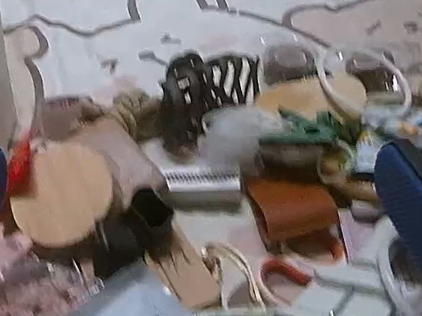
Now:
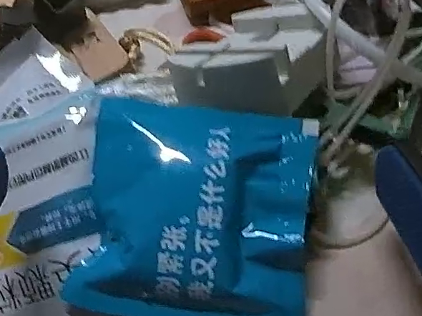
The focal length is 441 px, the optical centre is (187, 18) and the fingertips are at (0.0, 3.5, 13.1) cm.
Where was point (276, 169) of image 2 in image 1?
out of view
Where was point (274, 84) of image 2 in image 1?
out of view
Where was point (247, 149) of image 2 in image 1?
out of view
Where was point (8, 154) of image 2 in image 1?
out of view
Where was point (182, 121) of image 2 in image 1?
out of view
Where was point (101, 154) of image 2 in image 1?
out of view
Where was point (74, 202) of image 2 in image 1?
out of view
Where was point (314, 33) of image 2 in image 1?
[384, 305]
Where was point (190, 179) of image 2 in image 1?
out of view
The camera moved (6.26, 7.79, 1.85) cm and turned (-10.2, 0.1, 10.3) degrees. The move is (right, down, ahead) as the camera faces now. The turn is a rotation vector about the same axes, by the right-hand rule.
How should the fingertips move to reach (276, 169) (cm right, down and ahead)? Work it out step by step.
Match in image 1: out of view, so can't triangulate
Depth ≈ 11.6 cm
Right of the camera ≈ 2.5 cm
Down from the camera ≈ 4.2 cm
Offset = (right, down, depth) − fingertips = (2.5, 4.2, 11.6) − (0.0, 3.5, 13.1) = (2.5, 0.7, -1.5) cm
Between the fingers? maybe
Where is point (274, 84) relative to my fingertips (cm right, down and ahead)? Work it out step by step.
Match in image 1: out of view, so can't triangulate
Depth ≈ 12.8 cm
Right of the camera = (x − centre x) × depth ÷ focal length = (274 − 187) × 12.8 ÷ 441 = 2.5 cm
Down from the camera = (y − centre y) × depth ÷ focal length = (84 − 18) × 12.8 ÷ 441 = 1.9 cm
Offset = (right, down, depth) − fingertips = (2.5, 1.9, 12.8) − (0.0, 3.5, 13.1) = (2.5, -1.6, -0.3) cm
Between the fingers? maybe
